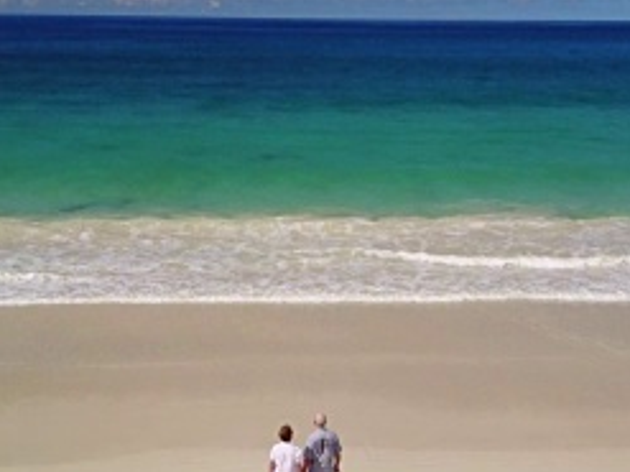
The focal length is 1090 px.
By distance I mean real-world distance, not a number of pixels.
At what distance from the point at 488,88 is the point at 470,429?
158 ft

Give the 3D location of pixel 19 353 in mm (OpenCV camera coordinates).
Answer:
(-4003, 1597, 14905)

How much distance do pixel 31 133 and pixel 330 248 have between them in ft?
60.9

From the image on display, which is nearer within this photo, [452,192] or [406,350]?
[406,350]

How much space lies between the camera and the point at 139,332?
1577 cm

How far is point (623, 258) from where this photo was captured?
1989cm

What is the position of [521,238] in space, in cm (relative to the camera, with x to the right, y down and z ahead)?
(418, 5, 2181)

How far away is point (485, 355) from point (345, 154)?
18402 millimetres

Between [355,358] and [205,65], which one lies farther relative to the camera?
[205,65]

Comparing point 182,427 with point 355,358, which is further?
point 355,358

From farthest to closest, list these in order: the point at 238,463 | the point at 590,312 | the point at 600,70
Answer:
the point at 600,70 → the point at 590,312 → the point at 238,463

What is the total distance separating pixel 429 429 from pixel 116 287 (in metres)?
7.60

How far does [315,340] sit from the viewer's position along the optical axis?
50.5ft

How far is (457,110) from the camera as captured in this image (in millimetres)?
45820

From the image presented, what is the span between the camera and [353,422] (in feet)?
41.3

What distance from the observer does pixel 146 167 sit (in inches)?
1179

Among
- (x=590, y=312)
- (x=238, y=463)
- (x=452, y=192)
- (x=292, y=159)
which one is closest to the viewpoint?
(x=238, y=463)

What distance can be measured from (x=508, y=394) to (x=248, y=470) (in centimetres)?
378

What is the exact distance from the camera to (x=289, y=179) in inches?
1114

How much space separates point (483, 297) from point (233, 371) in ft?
16.6

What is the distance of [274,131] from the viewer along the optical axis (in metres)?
38.0

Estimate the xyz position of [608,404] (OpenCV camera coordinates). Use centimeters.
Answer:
(357, 205, 1301)

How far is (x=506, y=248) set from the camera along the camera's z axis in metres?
20.9
